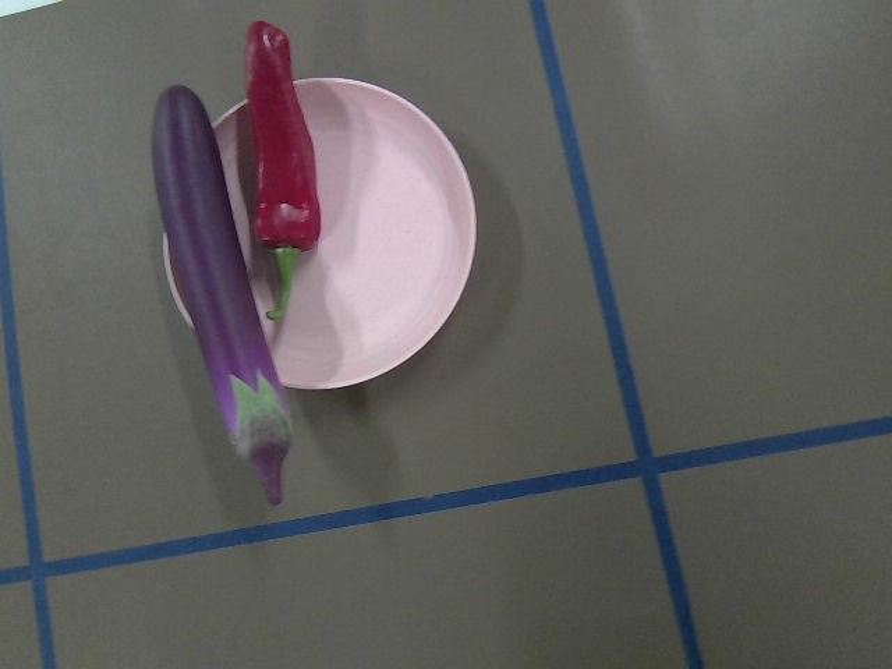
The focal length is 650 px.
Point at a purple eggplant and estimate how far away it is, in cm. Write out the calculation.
Position in the image: (190, 184)
Edges: (164, 92), (275, 503)
Span in pixels = √((275 − 164)² + (503 − 92)²) = 426 px
Actual span ≈ 25.1 cm
Depth = focal length × actual span / span in pixels = 650 × 25.1 / 426 = 38.3 cm
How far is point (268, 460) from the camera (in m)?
0.35
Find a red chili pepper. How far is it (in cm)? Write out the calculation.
Position in the image: (286, 219)
Edges: (277, 28), (290, 289)
Span in pixels = √((290 − 277)² + (289 − 28)²) = 261 px
Actual span ≈ 15.9 cm
Depth = focal length × actual span / span in pixels = 650 × 15.9 / 261 = 39.6 cm
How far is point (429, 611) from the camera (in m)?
0.40
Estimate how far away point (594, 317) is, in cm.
40.4
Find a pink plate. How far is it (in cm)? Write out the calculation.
Position in the image: (382, 279)
Edges: (321, 78), (393, 367)
Span in pixels = √((393 − 321)² + (367 − 78)²) = 298 px
Actual span ≈ 19.2 cm
Depth = focal length × actual span / span in pixels = 650 × 19.2 / 298 = 41.9 cm
